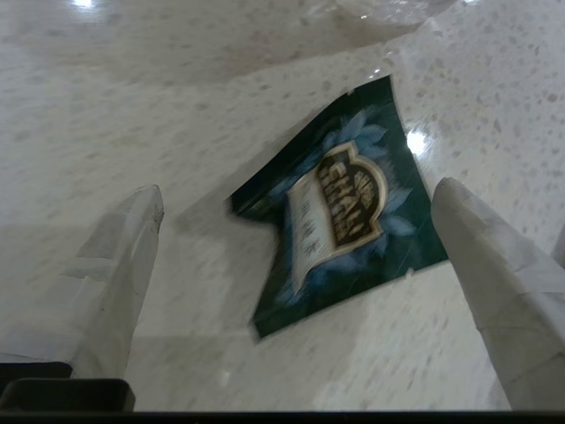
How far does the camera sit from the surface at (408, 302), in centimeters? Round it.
It's roughly 16 centimeters from the lens.
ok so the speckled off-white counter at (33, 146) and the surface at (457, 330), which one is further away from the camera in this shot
The surface at (457, 330), by depth.
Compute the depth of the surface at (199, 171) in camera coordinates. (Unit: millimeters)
The surface at (199, 171) sits about 144 millimeters away.
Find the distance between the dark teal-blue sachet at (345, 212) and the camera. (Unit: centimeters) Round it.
Estimated at 15 centimeters.
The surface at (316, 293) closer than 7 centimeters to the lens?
Nope.
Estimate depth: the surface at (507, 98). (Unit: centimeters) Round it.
Looks like 16 centimeters.
